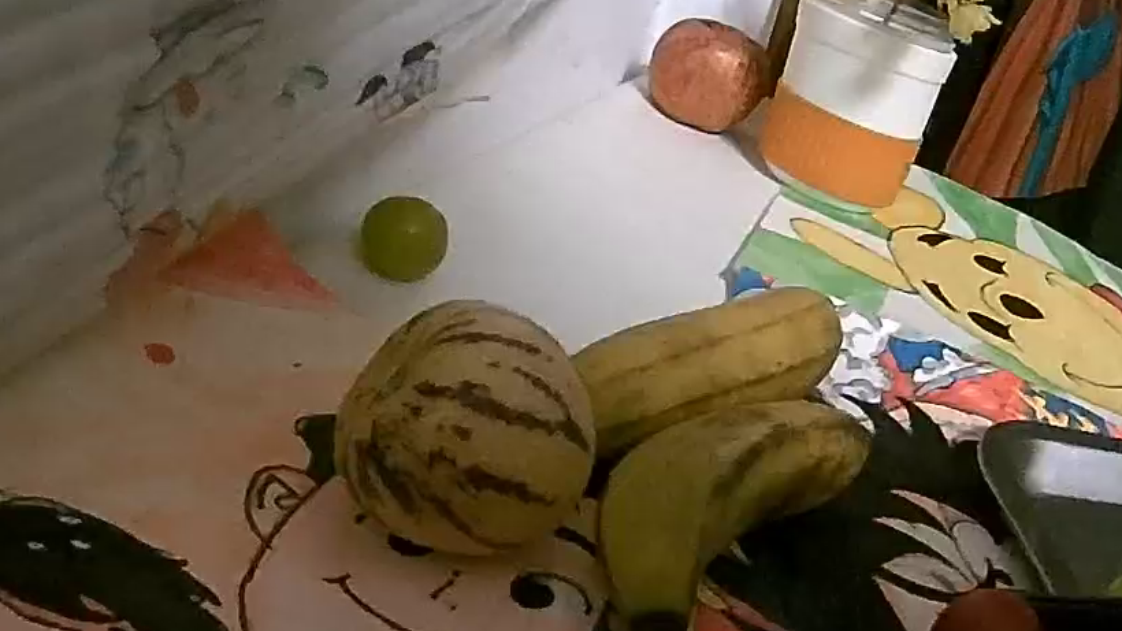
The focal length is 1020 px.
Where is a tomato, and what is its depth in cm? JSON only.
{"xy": [980, 626], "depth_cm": 19.6}
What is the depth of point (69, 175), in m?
0.175
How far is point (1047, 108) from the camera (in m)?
0.901
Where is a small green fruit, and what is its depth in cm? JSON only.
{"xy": [404, 236], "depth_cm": 30.1}
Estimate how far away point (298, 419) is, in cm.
23.9
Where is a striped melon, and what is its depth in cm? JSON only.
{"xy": [465, 444], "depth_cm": 18.6}
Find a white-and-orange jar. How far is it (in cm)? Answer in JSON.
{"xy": [857, 106], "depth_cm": 43.5}
